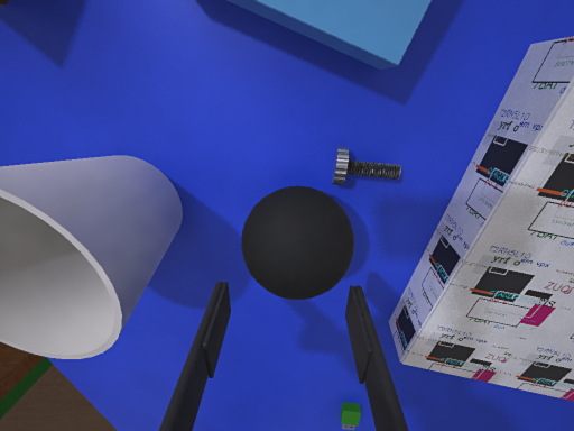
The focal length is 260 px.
> How far is the book at (506,246) from me, looking through this camera?
The depth is 11.7 cm.
> At what distance from the camera does the bolt at (360,167) appear?
12.8 cm from the camera.
> I want to know how far the bolt at (360,167) is from the point at (293,78).
roughly 5.4 cm
> Work out which of the point at (412,320) and the point at (286,43) is closer to the camera.
The point at (286,43) is the nearer one.
